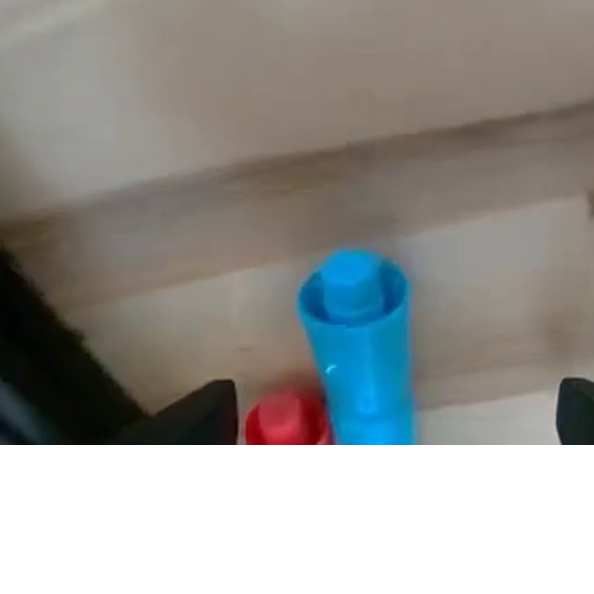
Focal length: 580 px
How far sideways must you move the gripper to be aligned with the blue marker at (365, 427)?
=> 0.3 in left
